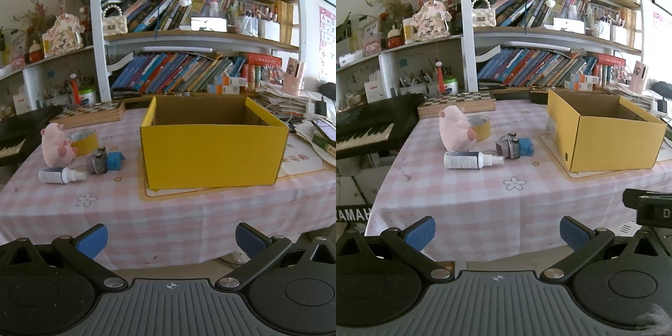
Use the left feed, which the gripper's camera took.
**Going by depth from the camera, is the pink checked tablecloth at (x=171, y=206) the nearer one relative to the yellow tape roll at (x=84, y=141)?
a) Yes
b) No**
a

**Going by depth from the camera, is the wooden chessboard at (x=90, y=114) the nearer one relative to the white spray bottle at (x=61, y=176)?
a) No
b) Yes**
a

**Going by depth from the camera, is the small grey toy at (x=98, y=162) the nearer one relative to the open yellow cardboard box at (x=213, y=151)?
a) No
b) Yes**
a

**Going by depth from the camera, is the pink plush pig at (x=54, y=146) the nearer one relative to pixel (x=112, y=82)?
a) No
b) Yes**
b

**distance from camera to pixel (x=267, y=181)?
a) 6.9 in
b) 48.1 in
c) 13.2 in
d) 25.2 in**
c

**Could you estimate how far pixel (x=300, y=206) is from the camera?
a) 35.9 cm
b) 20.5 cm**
a

